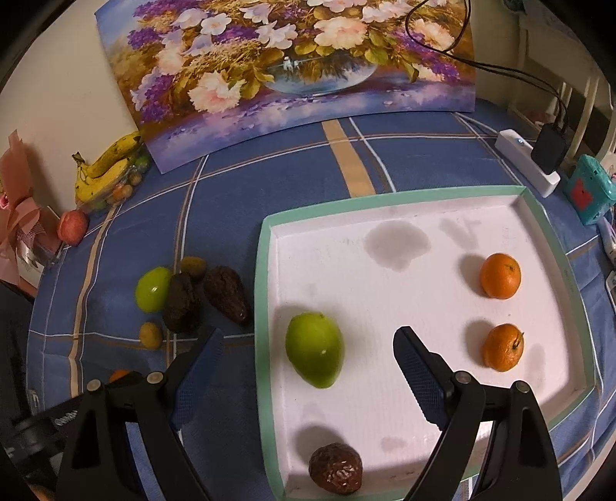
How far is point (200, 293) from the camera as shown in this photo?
0.698 feet

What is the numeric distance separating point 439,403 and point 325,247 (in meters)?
0.163

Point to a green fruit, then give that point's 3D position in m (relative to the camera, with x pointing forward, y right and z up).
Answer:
(314, 355), at (0.138, 0.004, -0.056)

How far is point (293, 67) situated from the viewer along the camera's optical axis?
24.9 centimetres

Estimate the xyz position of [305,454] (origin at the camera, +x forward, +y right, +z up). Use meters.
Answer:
(0.131, -0.001, -0.139)

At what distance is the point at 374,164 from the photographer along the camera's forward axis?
0.243 m

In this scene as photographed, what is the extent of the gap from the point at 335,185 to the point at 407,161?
0.097m

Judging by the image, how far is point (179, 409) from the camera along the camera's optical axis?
6.1cm

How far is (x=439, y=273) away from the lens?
177 millimetres

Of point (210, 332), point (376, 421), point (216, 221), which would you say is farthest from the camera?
point (216, 221)

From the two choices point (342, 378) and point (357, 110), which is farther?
point (357, 110)

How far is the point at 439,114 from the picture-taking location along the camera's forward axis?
0.963 ft

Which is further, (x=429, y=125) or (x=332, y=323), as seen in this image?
(x=429, y=125)

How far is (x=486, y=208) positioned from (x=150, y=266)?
1.294ft

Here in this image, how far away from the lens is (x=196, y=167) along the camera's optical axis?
12.72 inches

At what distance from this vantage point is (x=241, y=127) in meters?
0.312

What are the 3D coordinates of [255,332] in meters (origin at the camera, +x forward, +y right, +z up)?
(0.156, -0.035, -0.047)

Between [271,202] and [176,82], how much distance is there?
0.261 metres
